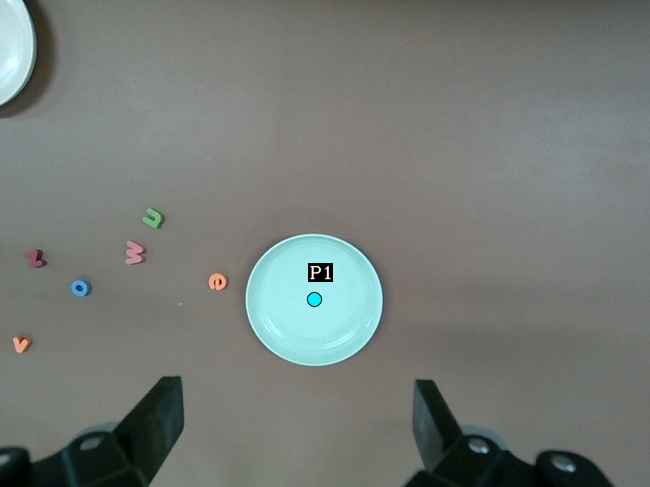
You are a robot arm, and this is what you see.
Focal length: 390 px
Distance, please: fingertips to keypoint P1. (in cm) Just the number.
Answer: 43
